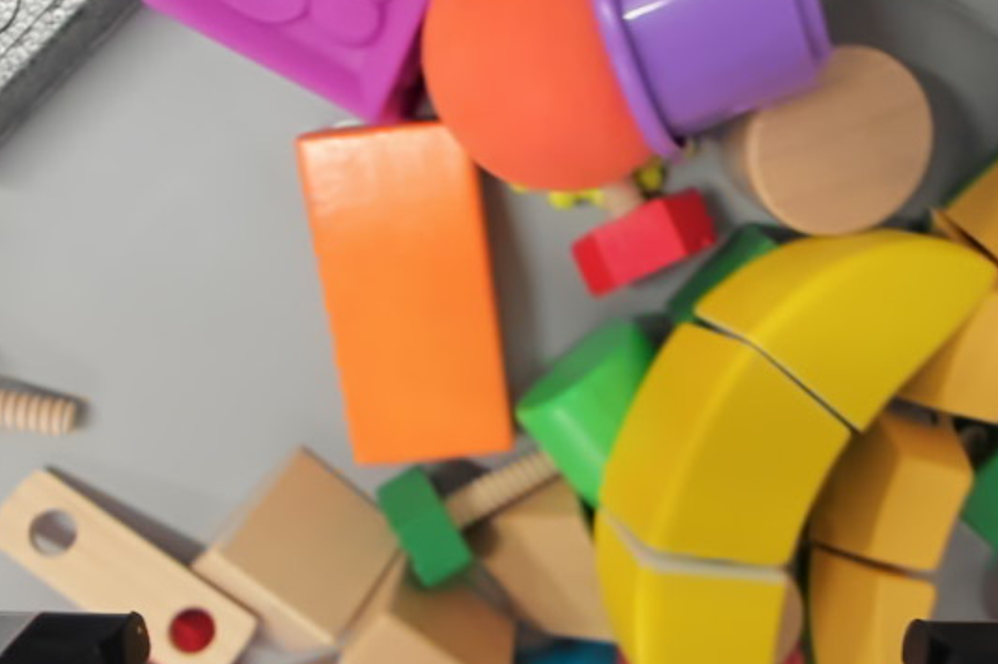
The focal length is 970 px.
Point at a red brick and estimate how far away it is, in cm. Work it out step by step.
Pixel: (646, 245)
Opposite edges: (581, 270), (708, 211)
Size in the image = sqrt((708 - 581)^2 + (270 - 211)^2) = 140 px
Actual size: about 3.5 cm
Distance = focal length * actual size / size in the image = 970 * 3.5 / 140 = 24.2 cm
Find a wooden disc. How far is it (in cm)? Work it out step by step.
Pixel: (836, 140)
Opposite edges: (763, 206), (922, 88)
Size in the image = sqrt((922 - 763)^2 + (206 - 88)^2) = 198 px
Actual size: about 4.2 cm
Distance = focal length * actual size / size in the image = 970 * 4.2 / 198 = 20.6 cm
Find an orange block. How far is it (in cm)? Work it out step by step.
Pixel: (405, 288)
Opposite edges: (324, 303), (493, 281)
Size in the image = sqrt((493 - 324)^2 + (303 - 281)^2) = 170 px
Actual size: about 4.4 cm
Distance = focal length * actual size / size in the image = 970 * 4.4 / 170 = 25.1 cm
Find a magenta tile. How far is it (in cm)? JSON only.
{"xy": [301, 10], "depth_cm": 20.6}
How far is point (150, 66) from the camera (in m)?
0.259
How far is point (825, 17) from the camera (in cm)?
24.4
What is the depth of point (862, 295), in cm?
20.9
